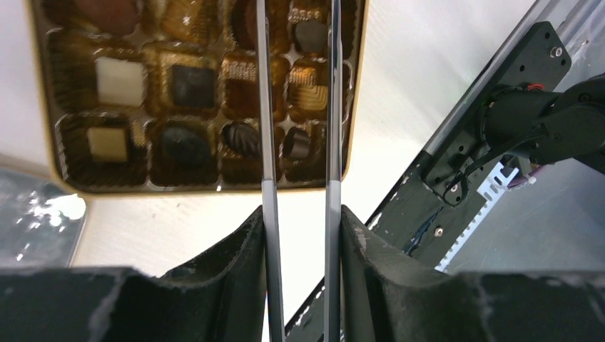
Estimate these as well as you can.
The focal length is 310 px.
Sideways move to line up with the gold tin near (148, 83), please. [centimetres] left by 9.5cm
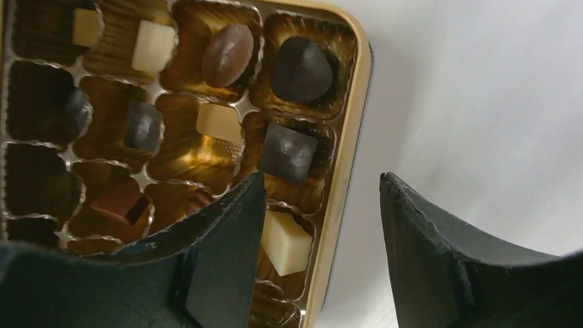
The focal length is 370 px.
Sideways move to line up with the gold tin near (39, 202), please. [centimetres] left by 16.0cm
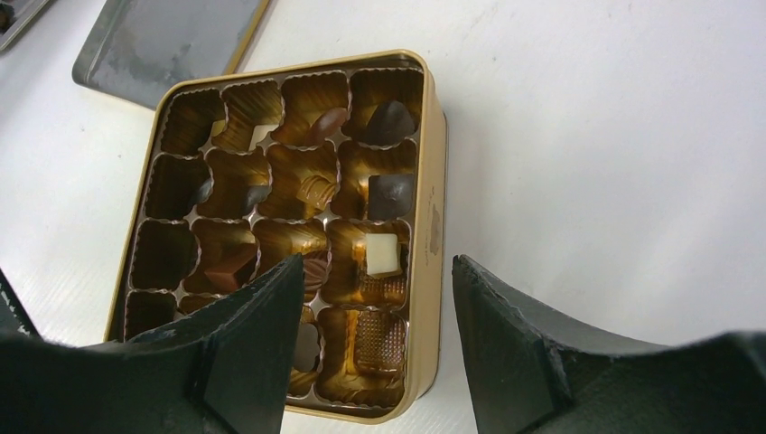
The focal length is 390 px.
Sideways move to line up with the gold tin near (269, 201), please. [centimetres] left by 6.0cm
